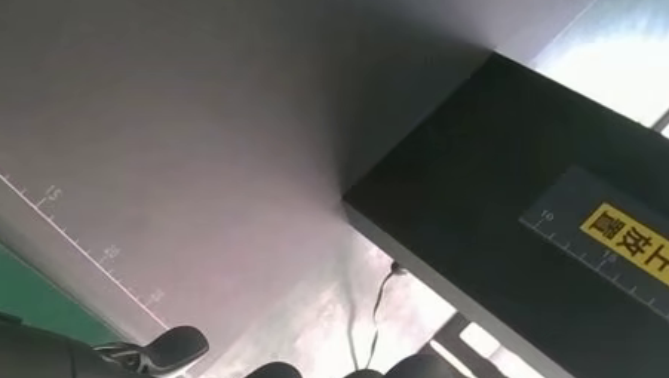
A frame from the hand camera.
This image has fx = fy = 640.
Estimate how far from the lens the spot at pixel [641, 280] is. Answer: 36.1 cm from the camera.
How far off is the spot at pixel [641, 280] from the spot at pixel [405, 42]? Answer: I'd say 18.7 cm.
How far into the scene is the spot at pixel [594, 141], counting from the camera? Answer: Close to 40.8 cm.
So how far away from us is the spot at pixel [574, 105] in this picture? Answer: 42.3 cm or so.
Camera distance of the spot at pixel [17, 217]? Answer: It's about 25.9 cm away.
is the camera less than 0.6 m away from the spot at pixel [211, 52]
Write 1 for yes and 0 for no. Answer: 1
